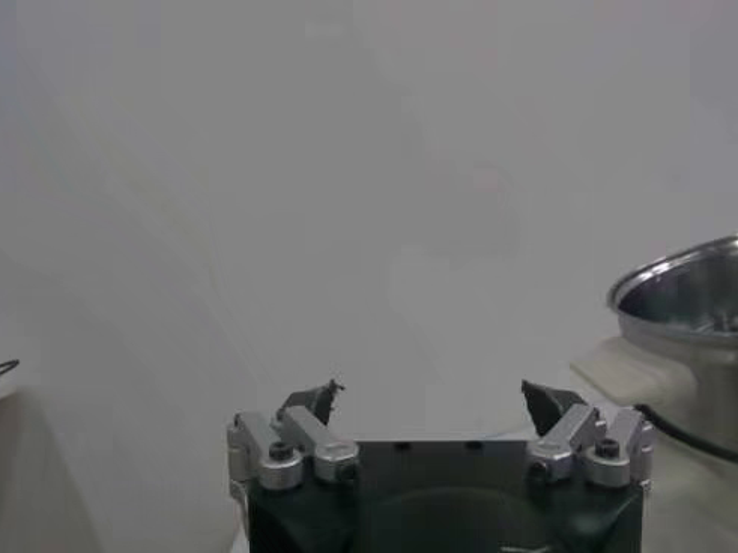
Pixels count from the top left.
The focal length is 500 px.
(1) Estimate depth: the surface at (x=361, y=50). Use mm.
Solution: That's 608 mm.
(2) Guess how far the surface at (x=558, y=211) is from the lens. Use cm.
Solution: I'd estimate 63.6 cm.
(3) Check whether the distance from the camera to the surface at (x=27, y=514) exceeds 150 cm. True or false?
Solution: False.
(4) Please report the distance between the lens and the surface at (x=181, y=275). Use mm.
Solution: That's 655 mm.
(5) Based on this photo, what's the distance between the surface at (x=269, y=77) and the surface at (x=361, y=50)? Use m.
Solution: Best guess: 0.117 m.
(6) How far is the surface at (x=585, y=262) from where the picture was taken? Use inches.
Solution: I'd say 25.4 in.
